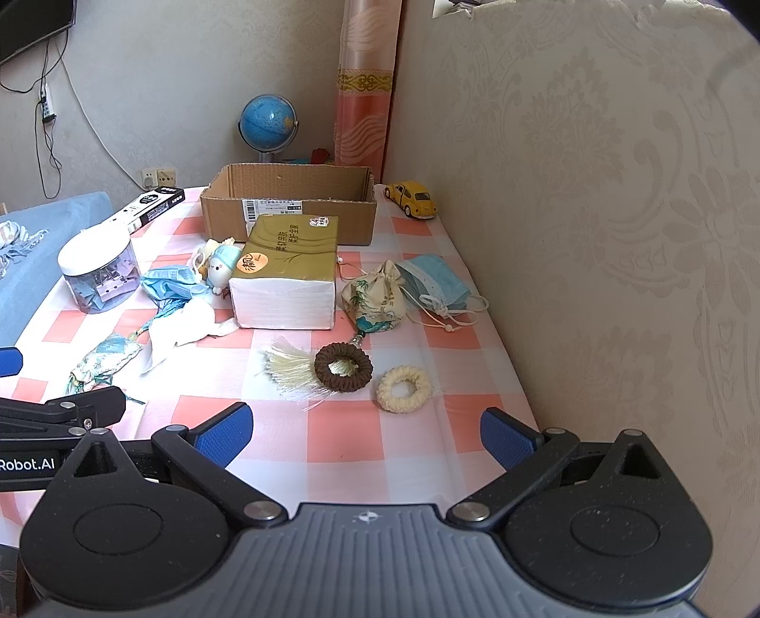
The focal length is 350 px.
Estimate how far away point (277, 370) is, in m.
0.291
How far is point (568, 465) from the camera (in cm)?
7.6
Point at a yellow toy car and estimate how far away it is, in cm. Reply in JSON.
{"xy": [413, 198], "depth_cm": 53.3}
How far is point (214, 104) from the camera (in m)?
1.092
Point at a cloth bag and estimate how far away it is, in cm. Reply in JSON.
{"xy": [373, 301], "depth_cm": 33.5}
